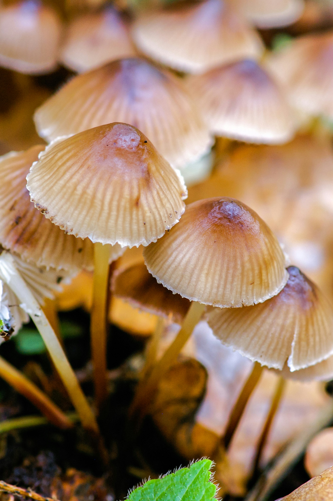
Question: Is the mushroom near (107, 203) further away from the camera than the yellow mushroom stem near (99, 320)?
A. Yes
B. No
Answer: B

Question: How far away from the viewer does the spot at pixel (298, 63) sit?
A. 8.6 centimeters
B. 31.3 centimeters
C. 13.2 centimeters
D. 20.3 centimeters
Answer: D

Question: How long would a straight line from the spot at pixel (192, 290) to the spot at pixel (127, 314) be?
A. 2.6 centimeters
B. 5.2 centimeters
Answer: B

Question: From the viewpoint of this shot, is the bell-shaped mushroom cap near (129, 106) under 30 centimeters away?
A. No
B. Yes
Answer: B

